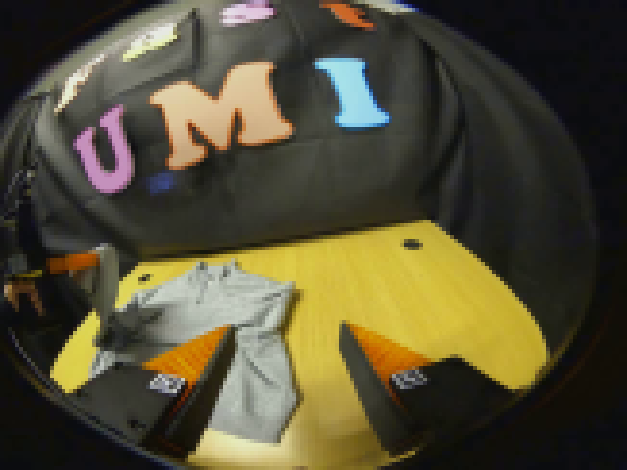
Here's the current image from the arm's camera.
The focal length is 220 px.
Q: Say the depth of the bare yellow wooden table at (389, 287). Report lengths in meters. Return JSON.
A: {"estimate_m": 0.413}
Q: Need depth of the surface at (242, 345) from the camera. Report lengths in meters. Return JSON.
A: {"estimate_m": 0.281}
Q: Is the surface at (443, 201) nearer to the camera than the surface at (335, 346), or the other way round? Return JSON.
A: {"estimate": "surface at (335, 346)"}
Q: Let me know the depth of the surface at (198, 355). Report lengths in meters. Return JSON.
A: {"estimate_m": 0.087}
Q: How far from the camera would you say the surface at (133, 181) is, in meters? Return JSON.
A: {"estimate_m": 0.487}
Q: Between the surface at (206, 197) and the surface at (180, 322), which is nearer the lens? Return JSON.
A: {"estimate": "surface at (180, 322)"}
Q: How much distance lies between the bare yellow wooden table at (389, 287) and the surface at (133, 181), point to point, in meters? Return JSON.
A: {"estimate_m": 0.826}
